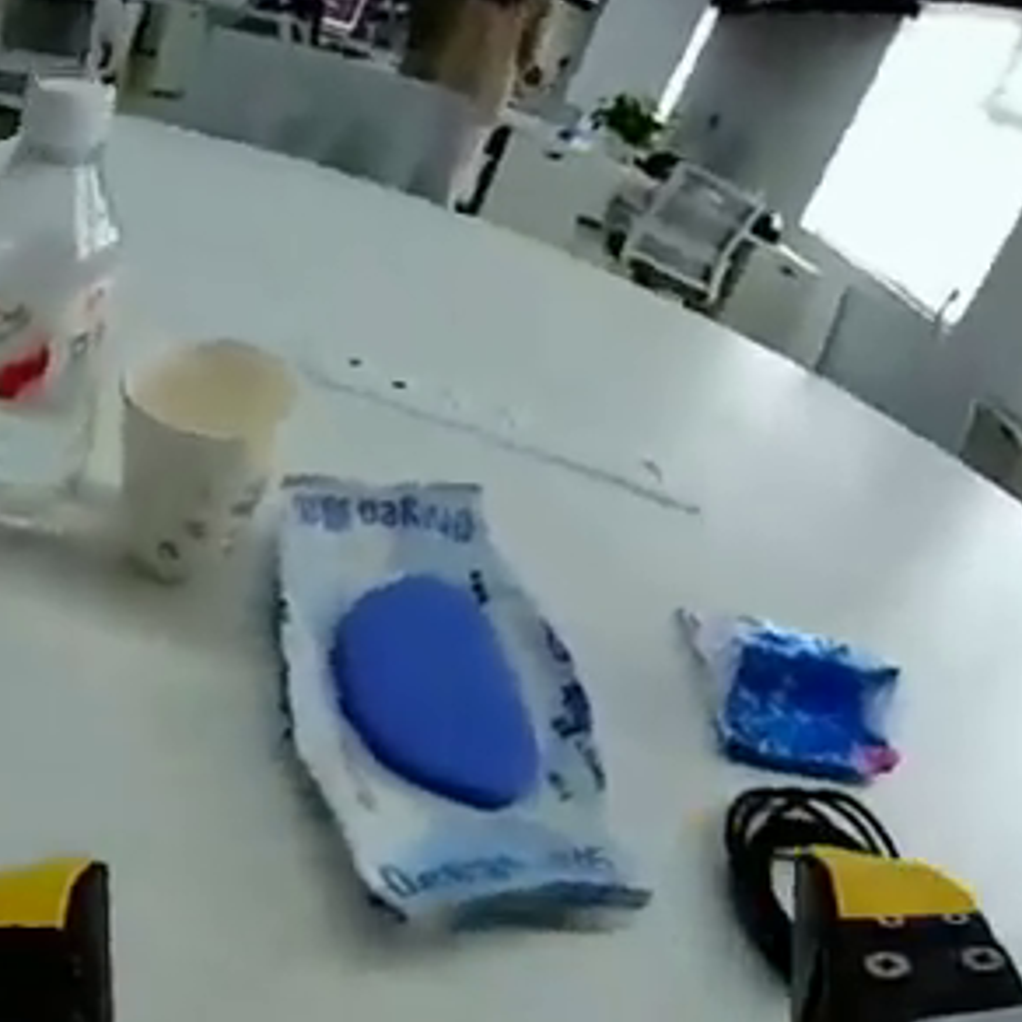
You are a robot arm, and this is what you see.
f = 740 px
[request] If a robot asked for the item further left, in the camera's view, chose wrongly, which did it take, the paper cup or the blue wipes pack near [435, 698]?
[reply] the blue wipes pack
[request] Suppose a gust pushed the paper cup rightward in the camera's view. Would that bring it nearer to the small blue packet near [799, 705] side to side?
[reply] yes
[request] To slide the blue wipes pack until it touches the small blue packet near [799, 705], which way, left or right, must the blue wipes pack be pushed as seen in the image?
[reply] right
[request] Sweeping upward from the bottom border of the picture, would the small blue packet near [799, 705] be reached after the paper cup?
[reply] no
